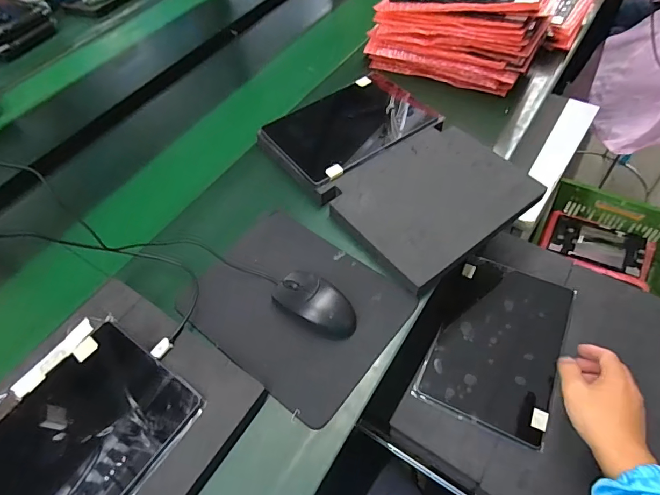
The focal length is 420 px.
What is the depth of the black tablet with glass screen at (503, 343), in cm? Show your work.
Endpoints: (539, 278), (475, 422)
Real span ≈ 23.2 cm
Span in the image = √((539 − 475)² + (422 − 278)²) = 158 px
Depth = focal length × real span ÷ span in the image = 420 × 23.2 ÷ 158 = 61.7 cm
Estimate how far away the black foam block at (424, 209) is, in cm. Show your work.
Endpoints: (363, 247), (490, 149)
Real span ≈ 23.7 cm
Span in the image = √((490 − 363)² + (247 − 149)²) = 160 px
Depth = focal length × real span ÷ span in the image = 420 × 23.7 ÷ 160 = 62.2 cm
